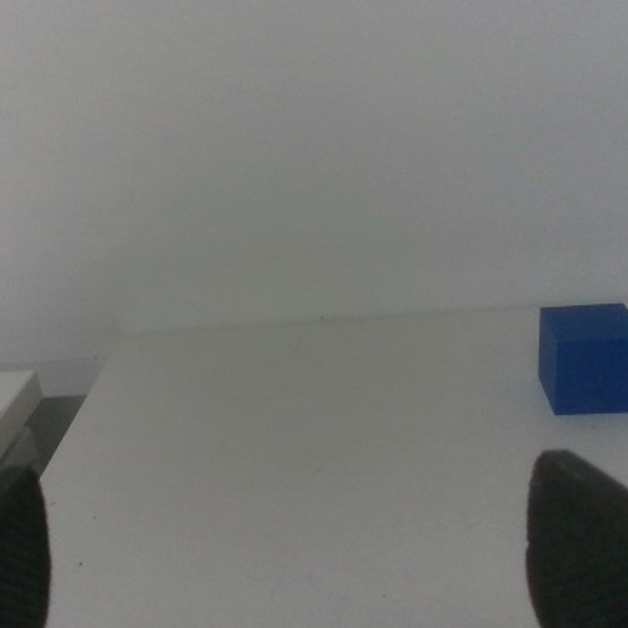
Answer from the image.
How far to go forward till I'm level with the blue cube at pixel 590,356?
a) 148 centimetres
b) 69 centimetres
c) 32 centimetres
c) 32 centimetres
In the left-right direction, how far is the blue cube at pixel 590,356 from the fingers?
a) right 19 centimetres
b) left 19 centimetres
a) right 19 centimetres
